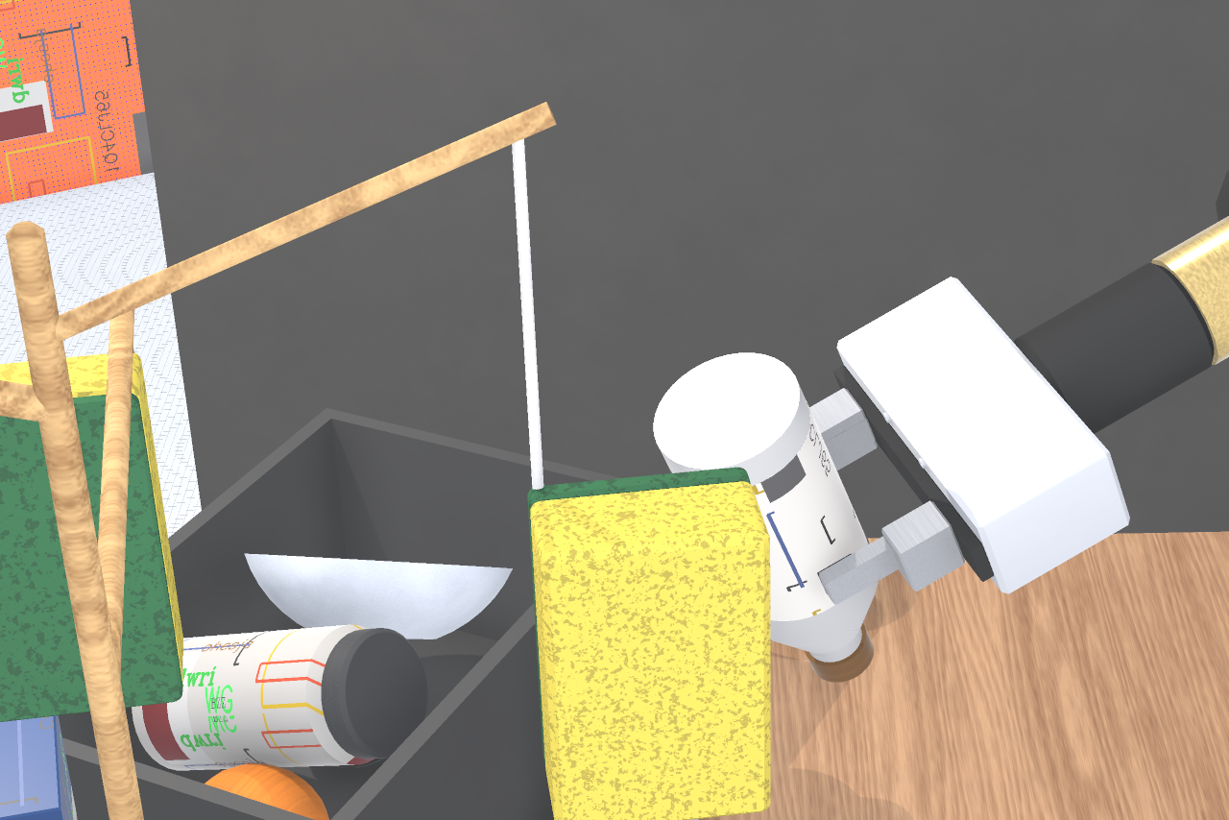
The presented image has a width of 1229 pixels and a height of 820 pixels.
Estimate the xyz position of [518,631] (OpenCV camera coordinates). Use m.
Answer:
(-0.044, 0.101, 1.081)

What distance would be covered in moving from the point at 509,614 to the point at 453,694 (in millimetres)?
224

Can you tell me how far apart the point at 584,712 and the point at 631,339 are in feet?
3.364

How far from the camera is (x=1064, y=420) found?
38.94 inches

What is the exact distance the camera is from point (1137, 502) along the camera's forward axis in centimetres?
165.6

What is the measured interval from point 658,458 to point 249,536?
0.488 m

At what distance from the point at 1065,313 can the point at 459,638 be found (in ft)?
1.349

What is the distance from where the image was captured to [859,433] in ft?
3.463

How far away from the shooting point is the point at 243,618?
122.0 centimetres

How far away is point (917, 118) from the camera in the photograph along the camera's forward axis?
4.972 ft

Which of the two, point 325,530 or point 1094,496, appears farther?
point 325,530

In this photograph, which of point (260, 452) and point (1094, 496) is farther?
point (260, 452)

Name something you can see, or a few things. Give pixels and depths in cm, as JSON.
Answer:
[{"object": "bottle", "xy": [790, 493], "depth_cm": 97.0}, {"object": "jar", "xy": [288, 700], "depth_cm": 105.7}]

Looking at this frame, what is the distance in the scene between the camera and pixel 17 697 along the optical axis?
763 millimetres

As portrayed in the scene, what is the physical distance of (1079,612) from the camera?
1288 mm

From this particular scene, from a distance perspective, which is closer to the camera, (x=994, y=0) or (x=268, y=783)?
(x=268, y=783)

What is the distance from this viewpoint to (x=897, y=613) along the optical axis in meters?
1.293

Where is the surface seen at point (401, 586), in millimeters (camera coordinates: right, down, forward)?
(-100, 83, 1110)
